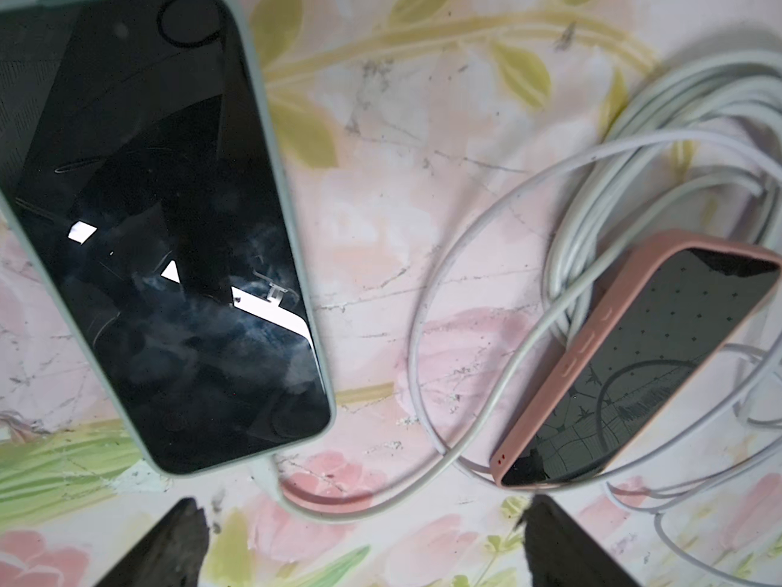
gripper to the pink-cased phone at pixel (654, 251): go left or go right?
Right for the pink-cased phone at pixel (654, 251).

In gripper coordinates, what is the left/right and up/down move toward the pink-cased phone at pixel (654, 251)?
Move the gripper 0.105 metres right and 0.033 metres up.

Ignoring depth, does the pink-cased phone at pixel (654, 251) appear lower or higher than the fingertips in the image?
In the image, the pink-cased phone at pixel (654, 251) appears higher than the fingertips.

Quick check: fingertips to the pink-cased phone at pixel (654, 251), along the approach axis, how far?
Close to 0.074 metres.

